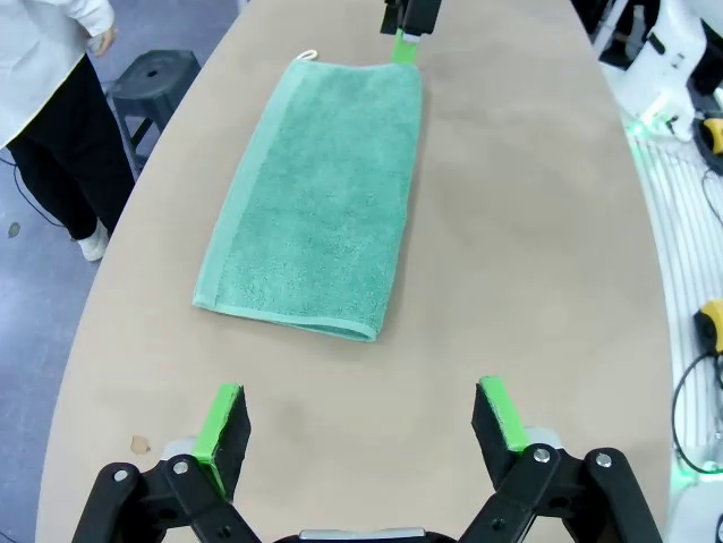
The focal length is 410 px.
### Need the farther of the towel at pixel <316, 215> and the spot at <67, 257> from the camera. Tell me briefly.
I think the spot at <67, 257>.

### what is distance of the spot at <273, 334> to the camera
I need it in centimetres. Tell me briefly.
Estimated at 34.1 centimetres.

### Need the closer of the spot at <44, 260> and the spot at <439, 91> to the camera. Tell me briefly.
Should be the spot at <439, 91>.

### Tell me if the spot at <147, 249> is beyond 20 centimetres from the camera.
Yes.

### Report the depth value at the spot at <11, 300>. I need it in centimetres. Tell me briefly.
That's 122.9 centimetres.

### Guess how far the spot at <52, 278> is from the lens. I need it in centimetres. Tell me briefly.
Roughly 128.2 centimetres.

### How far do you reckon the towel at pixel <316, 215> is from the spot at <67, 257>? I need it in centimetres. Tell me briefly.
Just about 144.4 centimetres.

